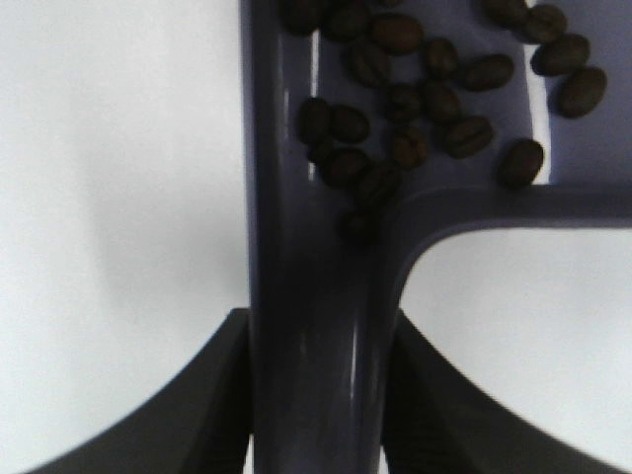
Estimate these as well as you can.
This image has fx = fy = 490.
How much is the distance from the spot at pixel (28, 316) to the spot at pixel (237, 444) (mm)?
100 millimetres
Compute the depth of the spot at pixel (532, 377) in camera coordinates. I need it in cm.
16.0 centimetres
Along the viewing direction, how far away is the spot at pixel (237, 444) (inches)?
3.9 inches
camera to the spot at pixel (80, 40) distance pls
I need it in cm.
13.8 centimetres
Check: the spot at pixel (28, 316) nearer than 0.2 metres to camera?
yes
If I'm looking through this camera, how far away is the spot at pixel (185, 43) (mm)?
137 millimetres
